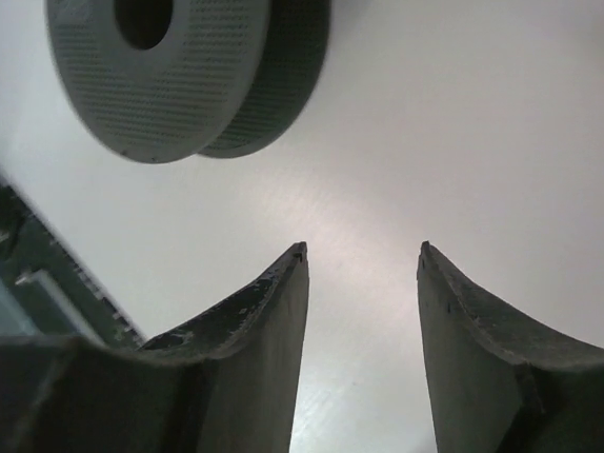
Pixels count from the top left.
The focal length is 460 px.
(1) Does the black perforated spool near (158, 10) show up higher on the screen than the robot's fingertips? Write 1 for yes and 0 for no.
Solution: 1.
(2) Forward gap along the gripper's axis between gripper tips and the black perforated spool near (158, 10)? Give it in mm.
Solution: 208 mm forward.
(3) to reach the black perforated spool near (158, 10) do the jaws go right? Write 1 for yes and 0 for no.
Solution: 0
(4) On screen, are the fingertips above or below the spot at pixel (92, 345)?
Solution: Above.
